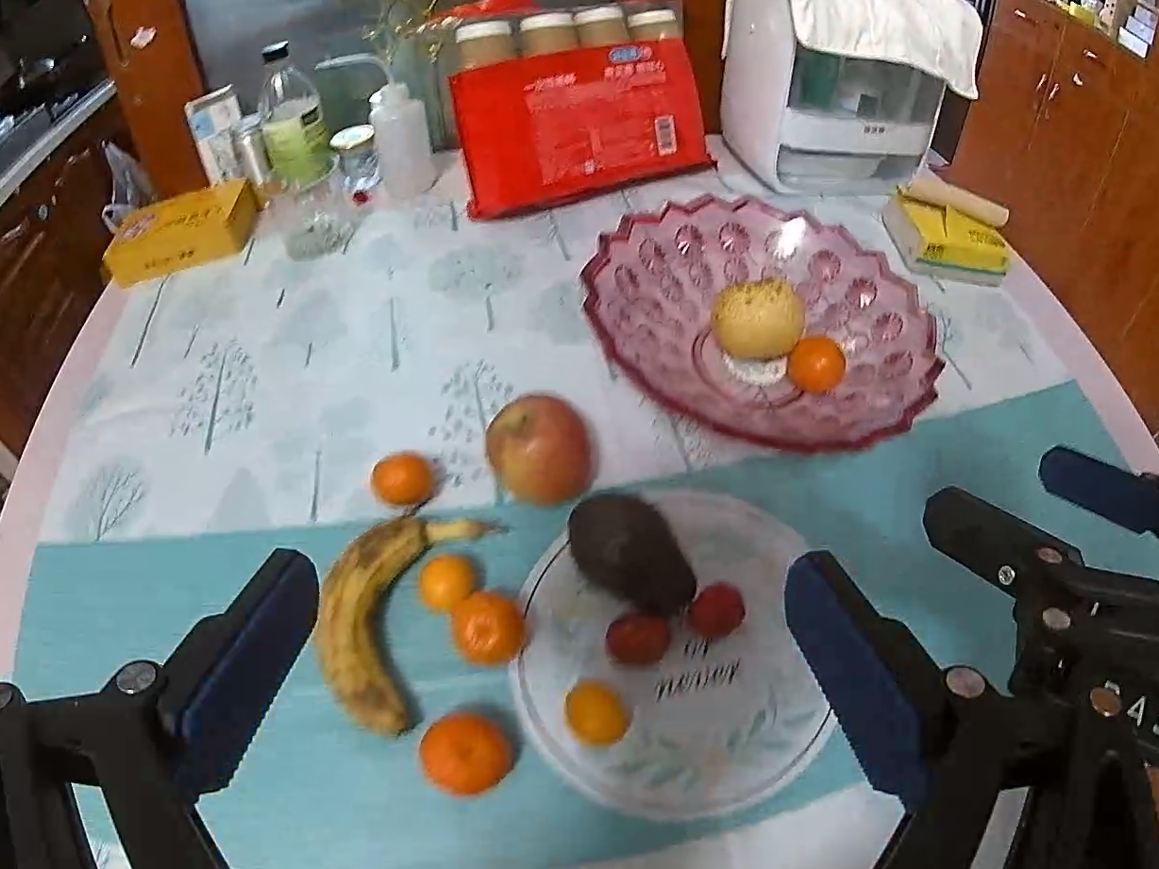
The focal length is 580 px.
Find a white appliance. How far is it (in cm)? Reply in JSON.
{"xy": [844, 50], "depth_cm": 44.2}
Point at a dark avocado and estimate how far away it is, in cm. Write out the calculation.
Location: (624, 548)
Edges: (596, 494), (659, 614)
Size in pixels = √((659 - 596)² + (614 - 494)²) = 136 px
Actual size ≈ 7.5 cm
Distance from the camera = focal length · actual size / size in pixels = 580 · 7.5 / 136 = 32.0 cm
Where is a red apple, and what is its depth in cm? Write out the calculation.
Location: (535, 438)
Edges: (533, 394), (543, 504)
Size in pixels = √((543 - 533)² + (504 - 394)²) = 110 px
Actual size ≈ 6.7 cm
Distance from the camera = focal length · actual size / size in pixels = 580 · 6.7 / 110 = 35.3 cm
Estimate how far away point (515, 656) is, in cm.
30.4
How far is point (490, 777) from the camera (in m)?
0.24
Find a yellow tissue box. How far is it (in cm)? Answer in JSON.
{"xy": [205, 225], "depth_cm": 54.1}
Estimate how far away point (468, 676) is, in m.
0.30
